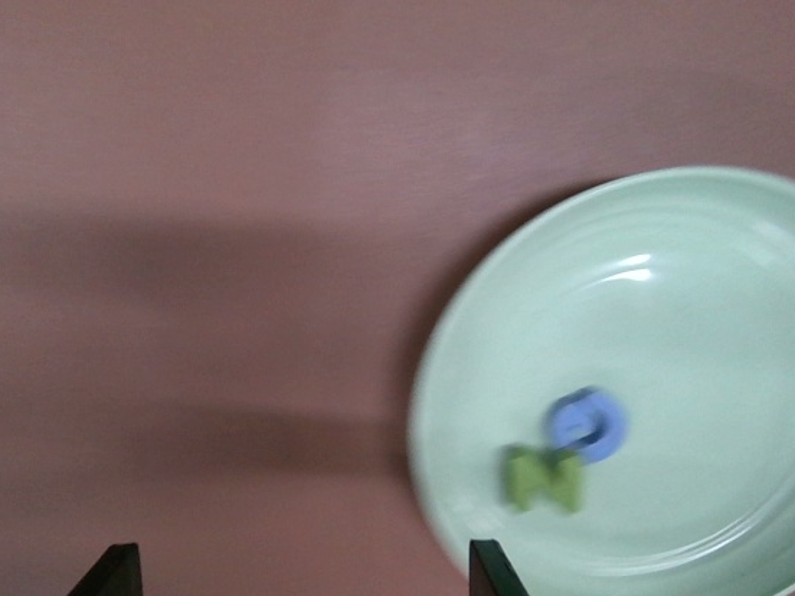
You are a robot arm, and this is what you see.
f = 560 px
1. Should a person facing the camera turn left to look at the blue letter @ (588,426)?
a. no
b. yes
b
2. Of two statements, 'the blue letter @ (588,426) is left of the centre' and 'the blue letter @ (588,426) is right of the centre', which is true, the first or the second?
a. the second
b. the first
a
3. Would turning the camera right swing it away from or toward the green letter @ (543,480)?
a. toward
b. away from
a
